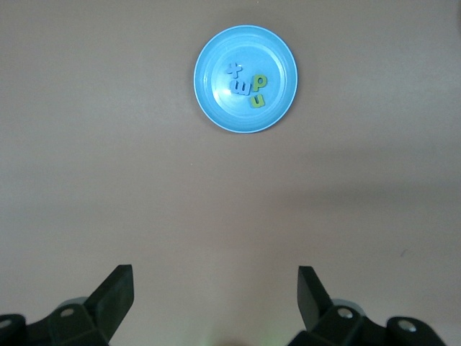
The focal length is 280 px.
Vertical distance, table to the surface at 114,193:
0.0 centimeters
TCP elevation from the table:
43.5 centimeters
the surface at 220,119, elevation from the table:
1.5 centimeters
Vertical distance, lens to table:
58.3 centimeters
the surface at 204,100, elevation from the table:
1.6 centimeters
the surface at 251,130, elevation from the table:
1.9 centimeters
